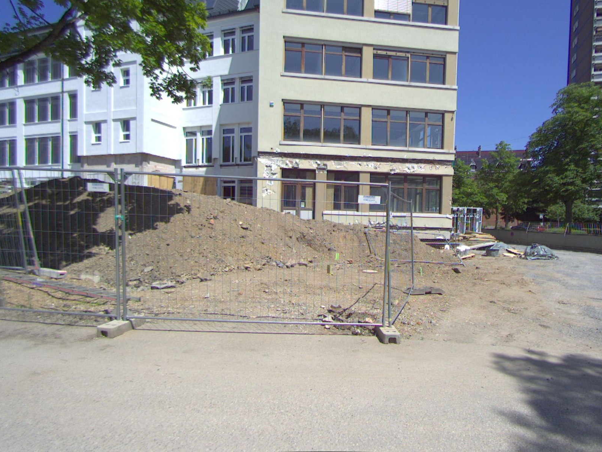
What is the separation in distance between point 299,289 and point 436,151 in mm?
20586

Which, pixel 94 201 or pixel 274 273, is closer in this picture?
pixel 274 273

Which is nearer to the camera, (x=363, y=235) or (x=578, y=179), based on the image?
(x=363, y=235)

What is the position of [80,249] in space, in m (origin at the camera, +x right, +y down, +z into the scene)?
(-5.35, 0.55, 9.41)

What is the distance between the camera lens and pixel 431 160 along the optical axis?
24.8m

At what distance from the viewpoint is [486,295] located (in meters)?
7.60

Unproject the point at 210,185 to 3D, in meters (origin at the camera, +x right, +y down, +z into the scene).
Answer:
(-7.51, -3.26, 31.80)

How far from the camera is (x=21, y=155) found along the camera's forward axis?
135 feet

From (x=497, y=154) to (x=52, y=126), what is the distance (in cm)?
4683

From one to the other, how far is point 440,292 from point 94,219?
904 centimetres

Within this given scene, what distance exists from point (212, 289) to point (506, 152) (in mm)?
42307

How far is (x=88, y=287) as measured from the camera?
6.80m

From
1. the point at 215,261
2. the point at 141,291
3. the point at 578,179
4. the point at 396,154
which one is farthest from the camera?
the point at 578,179

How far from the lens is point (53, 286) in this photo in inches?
259

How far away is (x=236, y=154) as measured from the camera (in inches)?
1213

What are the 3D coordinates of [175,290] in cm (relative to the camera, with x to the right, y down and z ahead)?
(-231, 115, 705)

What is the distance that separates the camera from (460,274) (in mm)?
10559

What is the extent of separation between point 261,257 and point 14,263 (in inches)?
228

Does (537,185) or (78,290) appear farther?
(537,185)

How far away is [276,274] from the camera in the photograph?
9.22m

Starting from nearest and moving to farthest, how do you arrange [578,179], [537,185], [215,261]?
1. [215,261]
2. [578,179]
3. [537,185]

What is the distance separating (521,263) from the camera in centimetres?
1370

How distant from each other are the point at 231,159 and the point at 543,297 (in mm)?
26457
